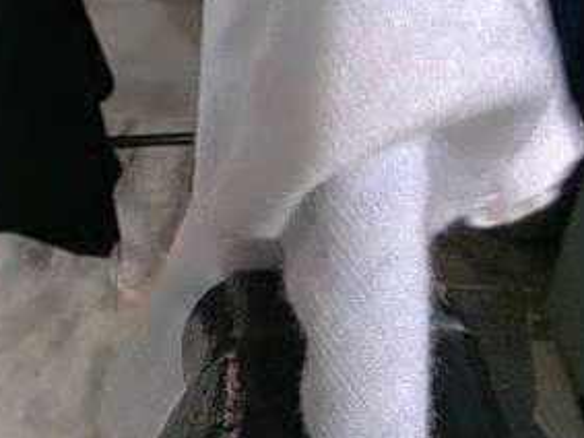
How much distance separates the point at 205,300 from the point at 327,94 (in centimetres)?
2.2

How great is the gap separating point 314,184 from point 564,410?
91.9cm

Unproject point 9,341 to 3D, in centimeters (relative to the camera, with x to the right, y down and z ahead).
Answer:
(-31.6, 13.7, 91.4)

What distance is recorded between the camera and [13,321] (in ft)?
3.069

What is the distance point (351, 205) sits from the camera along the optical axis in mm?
63

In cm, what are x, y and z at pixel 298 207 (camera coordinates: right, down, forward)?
(0.0, -0.1, 6.6)

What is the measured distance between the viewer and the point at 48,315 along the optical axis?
37.29 inches

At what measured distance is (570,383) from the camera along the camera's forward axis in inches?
36.07

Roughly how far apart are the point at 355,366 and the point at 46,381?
883 millimetres

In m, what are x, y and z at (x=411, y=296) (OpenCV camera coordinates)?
(0.009, 0.006, 0.062)

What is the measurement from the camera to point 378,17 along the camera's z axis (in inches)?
2.48

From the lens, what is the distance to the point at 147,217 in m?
1.071

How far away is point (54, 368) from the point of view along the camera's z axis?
896 mm

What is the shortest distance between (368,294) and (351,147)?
11 millimetres

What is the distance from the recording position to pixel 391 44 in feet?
0.206

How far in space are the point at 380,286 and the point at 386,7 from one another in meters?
0.020

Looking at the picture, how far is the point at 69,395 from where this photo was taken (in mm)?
875
